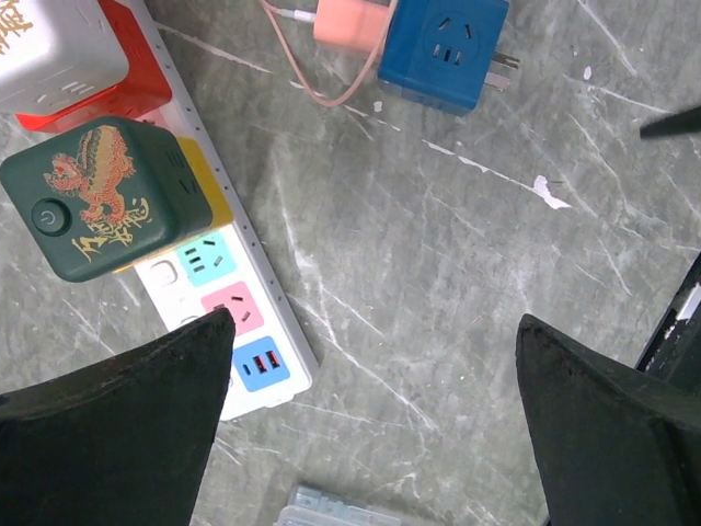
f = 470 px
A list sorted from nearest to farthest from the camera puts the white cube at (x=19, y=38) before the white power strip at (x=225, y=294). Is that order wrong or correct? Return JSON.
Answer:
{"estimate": "correct"}
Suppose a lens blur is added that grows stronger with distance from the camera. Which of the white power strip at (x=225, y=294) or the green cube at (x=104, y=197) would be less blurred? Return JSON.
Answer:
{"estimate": "the green cube"}
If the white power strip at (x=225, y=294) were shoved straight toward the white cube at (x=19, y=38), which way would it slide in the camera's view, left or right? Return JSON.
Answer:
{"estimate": "left"}
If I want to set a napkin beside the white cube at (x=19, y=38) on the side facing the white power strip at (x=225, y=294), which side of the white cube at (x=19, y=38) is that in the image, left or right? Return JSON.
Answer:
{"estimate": "right"}
